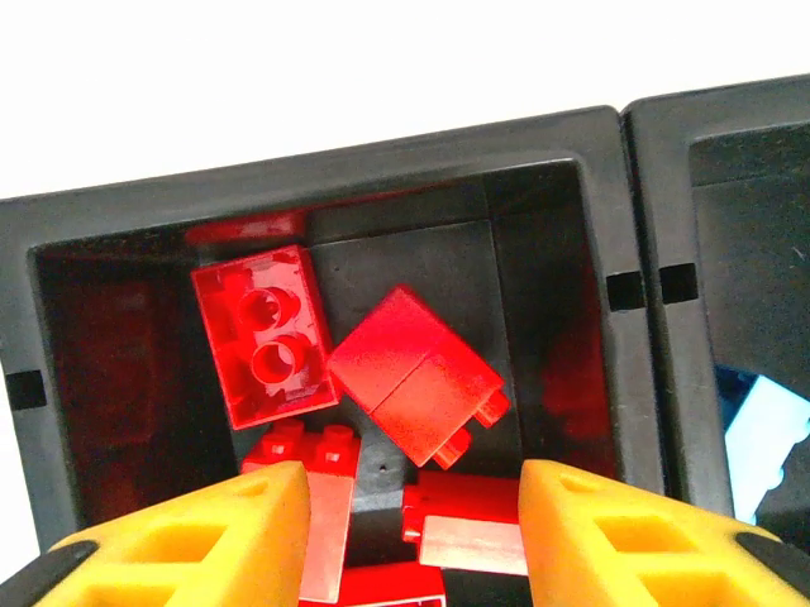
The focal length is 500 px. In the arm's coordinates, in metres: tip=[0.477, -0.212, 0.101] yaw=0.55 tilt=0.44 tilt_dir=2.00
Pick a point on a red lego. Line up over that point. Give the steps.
Red lego: at (411, 373)
Where the gripper would land: (405, 429)
Gap right in the picture ≈ 0.002 m
Gap up in the picture ≈ 0.015 m
Picture right, in the arm's axes = (cos(yaw), sin(yaw)) = (cos(0.55), sin(0.55)) = (0.853, 0.523)
Picture up, in the arm's axes = (-sin(yaw), cos(yaw)) = (-0.523, 0.853)
Move = gap right · picture right + gap up · picture up = 0.002 · (0.853, 0.523) + 0.015 · (-0.523, 0.853) = (-0.006, 0.014) m
Target = tip + move = (0.477, -0.212) + (-0.006, 0.014) = (0.471, -0.198) m
Length of the move = √((-0.006)² + 0.014²) = 0.015 m
Lined up already (within 0.02 m)? 0.015 < 0.02, so yes
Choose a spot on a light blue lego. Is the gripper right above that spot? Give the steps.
Light blue lego: at (772, 420)
Where the gripper would land: (405, 429)
Gap right in the picture ≈ 0.104 m
Gap up in the picture ≈ 0.000 m
Picture right, in the arm's axes = (cos(yaw), sin(yaw)) = (cos(0.55), sin(0.55)) = (0.853, 0.523)
Picture up, in the arm's axes = (-sin(yaw), cos(yaw)) = (-0.523, 0.853)
Move = gap right · picture right + gap up · picture up = 0.104 · (0.853, 0.523) + 0.000 · (-0.523, 0.853) = (0.089, 0.054) m
Target = tip + move = (0.477, -0.212) + (0.089, 0.054) = (0.566, -0.158) m
Length of the move = √(0.089² + 0.054²) = 0.104 m
Lined up (within 0.02 m)? 0.104 ≥ 0.02, so no
